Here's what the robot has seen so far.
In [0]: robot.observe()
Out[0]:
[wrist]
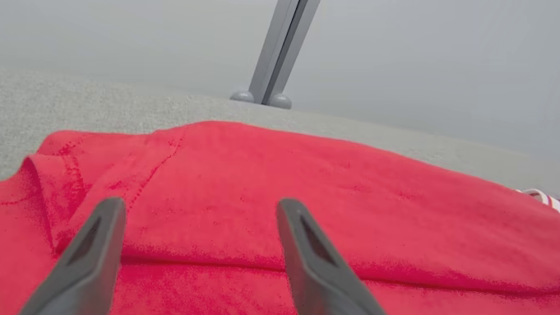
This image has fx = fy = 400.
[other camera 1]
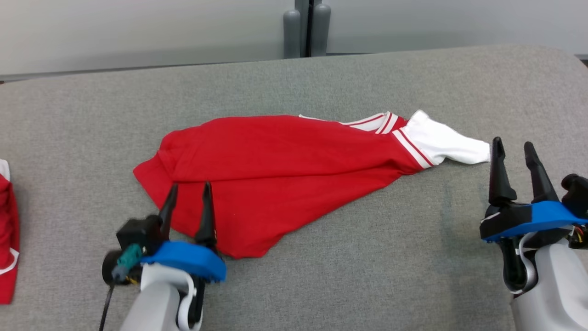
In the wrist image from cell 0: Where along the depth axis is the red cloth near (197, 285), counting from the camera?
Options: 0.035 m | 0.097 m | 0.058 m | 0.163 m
0.163 m

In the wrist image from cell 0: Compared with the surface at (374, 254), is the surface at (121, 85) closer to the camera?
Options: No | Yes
No

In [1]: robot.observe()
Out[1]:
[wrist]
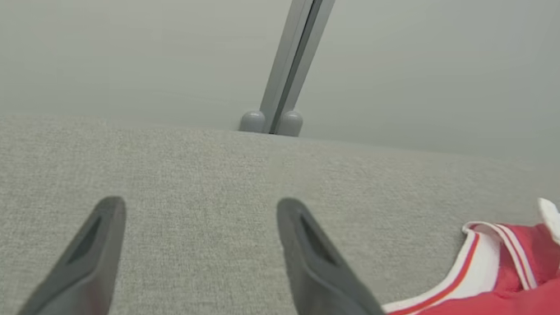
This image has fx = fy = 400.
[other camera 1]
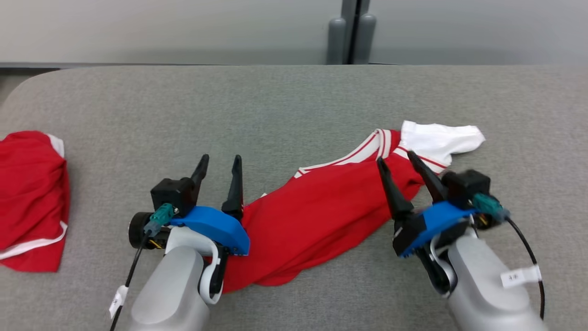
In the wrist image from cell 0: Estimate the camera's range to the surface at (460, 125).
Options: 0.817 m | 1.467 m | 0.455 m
0.817 m

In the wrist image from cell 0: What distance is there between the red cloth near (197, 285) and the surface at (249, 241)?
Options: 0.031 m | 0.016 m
0.031 m

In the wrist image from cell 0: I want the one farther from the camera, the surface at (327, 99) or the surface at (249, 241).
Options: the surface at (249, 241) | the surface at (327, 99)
the surface at (327, 99)

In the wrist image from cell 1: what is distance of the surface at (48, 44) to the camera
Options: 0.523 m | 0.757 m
0.523 m

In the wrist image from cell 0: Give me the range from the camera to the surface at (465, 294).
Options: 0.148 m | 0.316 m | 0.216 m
0.216 m

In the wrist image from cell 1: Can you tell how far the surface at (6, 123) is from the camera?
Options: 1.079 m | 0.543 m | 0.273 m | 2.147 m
0.273 m

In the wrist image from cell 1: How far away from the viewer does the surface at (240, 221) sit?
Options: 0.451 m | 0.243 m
0.243 m

